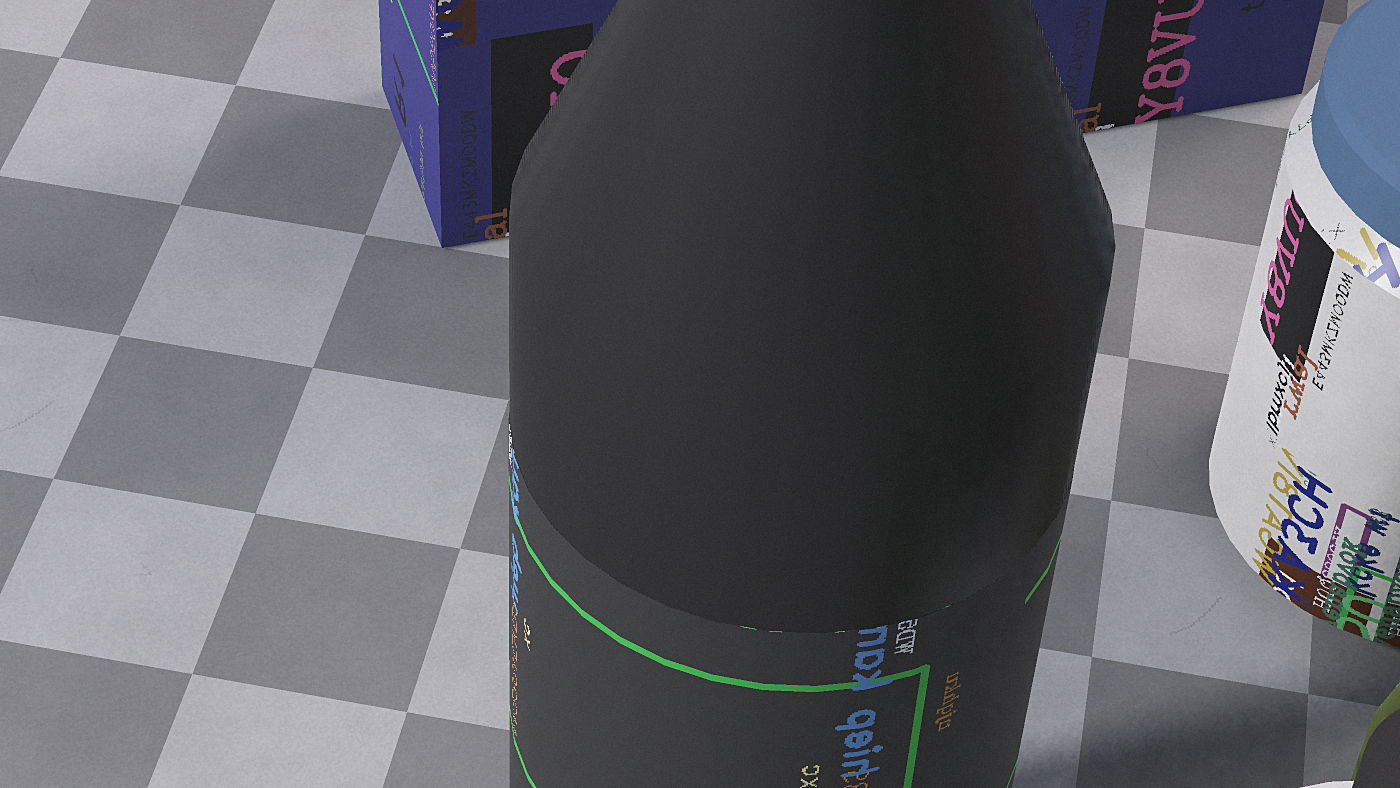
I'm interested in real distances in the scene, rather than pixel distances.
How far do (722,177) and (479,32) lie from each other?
0.27m

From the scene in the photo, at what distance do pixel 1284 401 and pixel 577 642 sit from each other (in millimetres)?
199

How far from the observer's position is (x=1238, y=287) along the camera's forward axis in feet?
2.11

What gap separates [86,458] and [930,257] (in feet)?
0.96

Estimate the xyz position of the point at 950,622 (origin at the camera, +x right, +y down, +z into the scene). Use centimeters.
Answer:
(3.2, 2.9, 38.2)

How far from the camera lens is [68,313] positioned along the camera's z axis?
0.62 metres

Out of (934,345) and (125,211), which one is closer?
(934,345)

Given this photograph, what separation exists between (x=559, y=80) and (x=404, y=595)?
0.12 metres

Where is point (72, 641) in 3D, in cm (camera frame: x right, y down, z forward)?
(-11.7, 4.6, 56.1)

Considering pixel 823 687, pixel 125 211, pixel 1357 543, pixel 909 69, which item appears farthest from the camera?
pixel 125 211

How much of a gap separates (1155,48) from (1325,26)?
0.07 m

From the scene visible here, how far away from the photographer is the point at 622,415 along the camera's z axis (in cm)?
35.9

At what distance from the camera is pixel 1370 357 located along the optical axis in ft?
1.72

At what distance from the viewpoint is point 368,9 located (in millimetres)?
695

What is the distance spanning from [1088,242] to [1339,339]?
17.7 centimetres

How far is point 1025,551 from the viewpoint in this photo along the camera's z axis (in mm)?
385

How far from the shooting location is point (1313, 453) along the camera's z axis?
1.796 ft

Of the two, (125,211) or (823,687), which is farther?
(125,211)

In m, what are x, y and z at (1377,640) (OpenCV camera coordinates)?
(0.128, 0.047, 0.567)

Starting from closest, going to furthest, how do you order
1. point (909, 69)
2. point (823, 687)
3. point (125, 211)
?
point (909, 69) < point (823, 687) < point (125, 211)

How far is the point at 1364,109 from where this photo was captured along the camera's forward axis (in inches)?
20.28

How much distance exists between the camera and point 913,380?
1.144 ft
